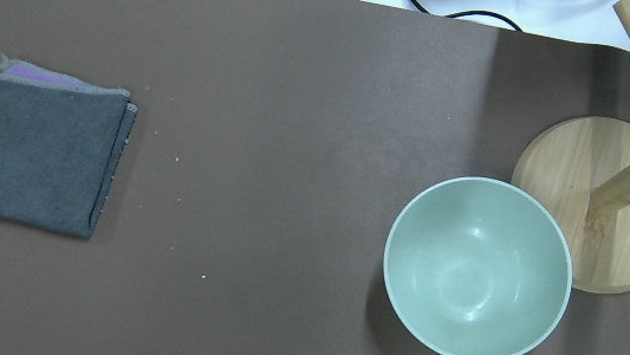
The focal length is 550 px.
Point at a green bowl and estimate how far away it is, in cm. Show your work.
Location: (479, 276)
Edge pixels: (383, 270), (571, 270)
Size in pixels = 571 - 383 = 188 px
True size ≈ 13.5 cm
Distance = focal length · true size / size in pixels = 550 · 13.5 / 188 = 39.5 cm
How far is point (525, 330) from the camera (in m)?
0.40
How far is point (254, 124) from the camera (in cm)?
46.4
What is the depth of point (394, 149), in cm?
46.5
